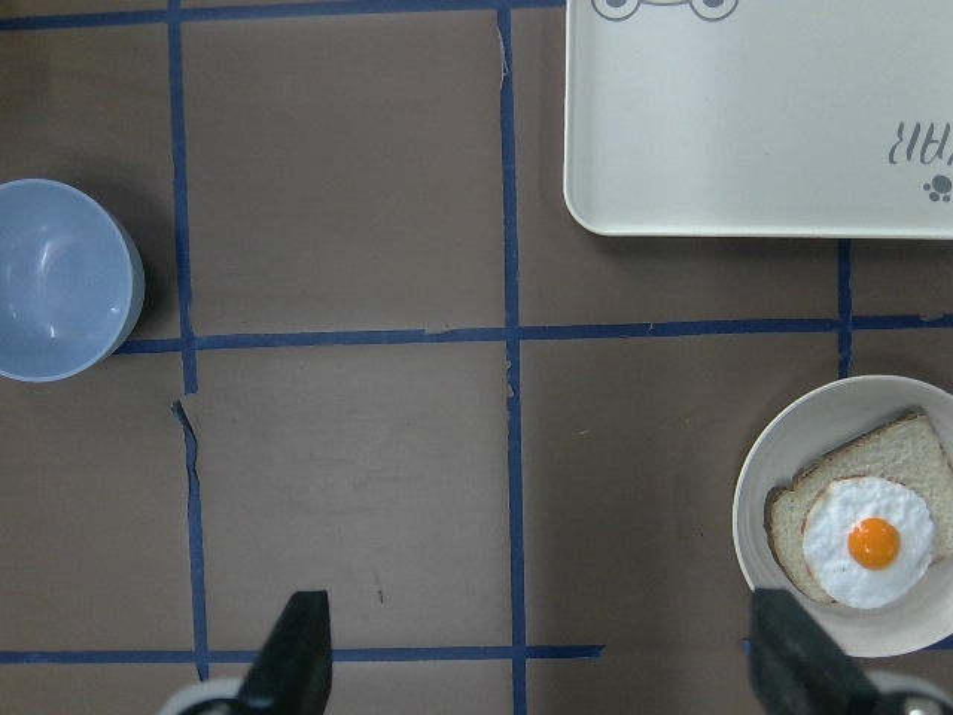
**Question:** Does the bread near <901, 453> lie on the left-hand or right-hand side of the gripper?
**Answer:** right

**Question:** Would a 0.64 m advance of the TCP along its approach vector fall short of the bread near <901, 453>? Reply YES or NO.
**Answer:** NO

